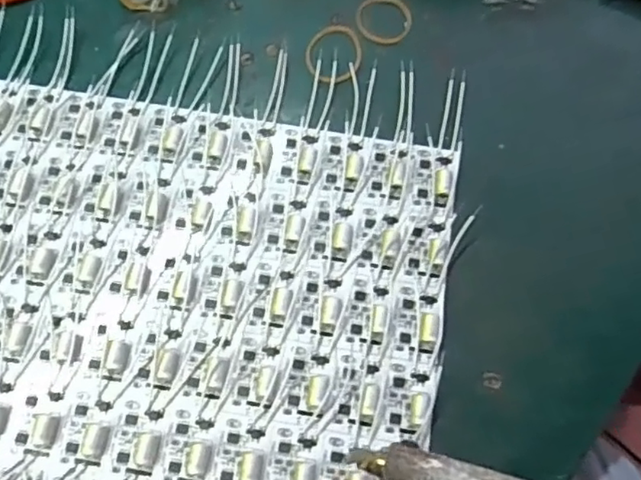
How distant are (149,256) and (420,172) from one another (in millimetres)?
137

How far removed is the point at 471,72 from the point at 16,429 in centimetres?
27.1

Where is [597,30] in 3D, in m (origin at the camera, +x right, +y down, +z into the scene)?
(0.149, -0.113, 0.316)

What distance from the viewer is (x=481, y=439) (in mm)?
264

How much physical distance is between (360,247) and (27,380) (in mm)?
160

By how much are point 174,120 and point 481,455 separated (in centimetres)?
21.2

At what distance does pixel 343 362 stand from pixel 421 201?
86 millimetres

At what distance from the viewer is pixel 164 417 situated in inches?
10.23

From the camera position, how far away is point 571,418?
10.45 inches

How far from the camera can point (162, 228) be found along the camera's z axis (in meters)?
0.280

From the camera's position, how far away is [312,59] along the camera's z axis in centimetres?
30.4

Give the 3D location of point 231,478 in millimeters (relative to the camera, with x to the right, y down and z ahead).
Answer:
(-38, 100, 256)

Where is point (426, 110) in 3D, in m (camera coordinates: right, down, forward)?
(0.053, -0.066, 0.298)

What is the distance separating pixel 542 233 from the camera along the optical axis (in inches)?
11.47

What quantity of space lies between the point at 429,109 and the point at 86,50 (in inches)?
7.11

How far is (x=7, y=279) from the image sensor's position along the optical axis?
0.894 feet

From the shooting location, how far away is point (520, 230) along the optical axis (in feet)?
0.947

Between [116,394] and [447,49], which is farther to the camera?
[447,49]

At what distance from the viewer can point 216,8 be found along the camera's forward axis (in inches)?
12.30

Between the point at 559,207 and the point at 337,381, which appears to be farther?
the point at 559,207

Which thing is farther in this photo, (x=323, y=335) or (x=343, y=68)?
(x=343, y=68)
